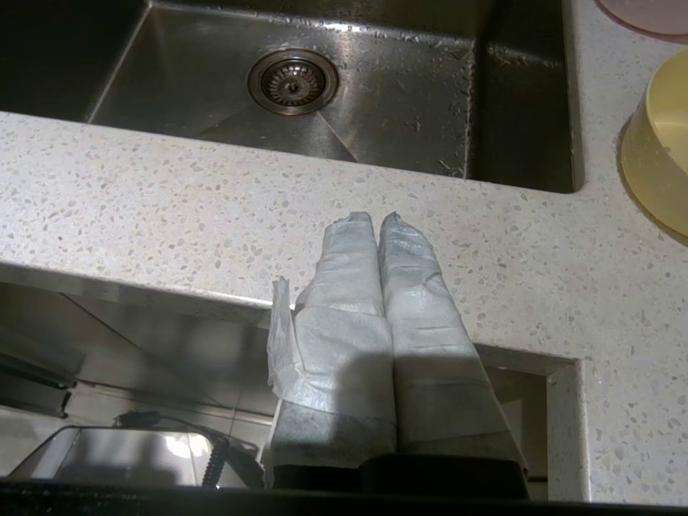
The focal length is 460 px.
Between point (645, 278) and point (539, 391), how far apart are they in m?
0.08

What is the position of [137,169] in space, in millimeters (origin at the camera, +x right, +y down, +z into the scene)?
(-119, -51, 261)

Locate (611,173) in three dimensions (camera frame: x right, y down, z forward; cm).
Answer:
(15.0, -4.7, 26.3)

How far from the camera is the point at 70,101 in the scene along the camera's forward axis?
494 millimetres

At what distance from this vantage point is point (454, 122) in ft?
1.77

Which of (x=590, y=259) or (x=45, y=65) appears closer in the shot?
(x=590, y=259)

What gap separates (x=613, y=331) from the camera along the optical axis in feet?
0.73

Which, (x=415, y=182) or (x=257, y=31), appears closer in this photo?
(x=415, y=182)

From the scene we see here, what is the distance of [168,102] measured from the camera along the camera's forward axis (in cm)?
55.0

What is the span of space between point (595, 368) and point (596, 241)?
0.07 metres

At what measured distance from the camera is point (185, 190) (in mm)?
255

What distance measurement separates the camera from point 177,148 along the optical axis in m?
0.27

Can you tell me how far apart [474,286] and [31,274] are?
235mm

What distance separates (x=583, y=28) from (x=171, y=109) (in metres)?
0.43

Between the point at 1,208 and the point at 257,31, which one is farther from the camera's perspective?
the point at 257,31

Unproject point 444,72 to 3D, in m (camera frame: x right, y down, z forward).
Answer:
(0.123, -0.228, 0.571)

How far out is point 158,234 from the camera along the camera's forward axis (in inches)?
9.60

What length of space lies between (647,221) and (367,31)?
46.1 cm

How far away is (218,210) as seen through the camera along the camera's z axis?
0.820 feet

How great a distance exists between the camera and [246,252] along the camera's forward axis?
0.24 meters

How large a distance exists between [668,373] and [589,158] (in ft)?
0.40
